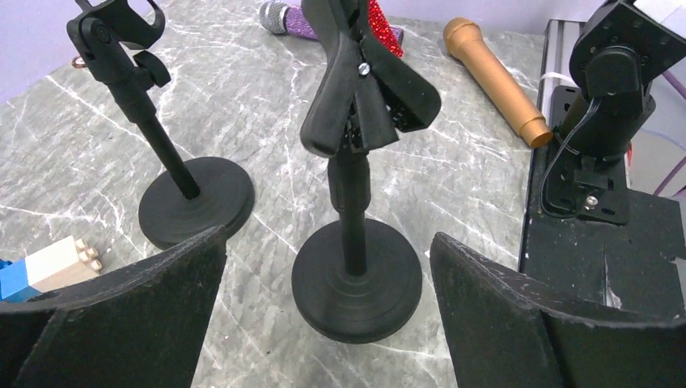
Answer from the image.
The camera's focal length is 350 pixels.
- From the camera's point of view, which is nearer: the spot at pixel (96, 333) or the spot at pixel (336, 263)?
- the spot at pixel (96, 333)
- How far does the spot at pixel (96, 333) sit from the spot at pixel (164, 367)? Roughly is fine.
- 35 millimetres
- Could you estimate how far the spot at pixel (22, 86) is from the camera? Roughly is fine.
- 520 millimetres
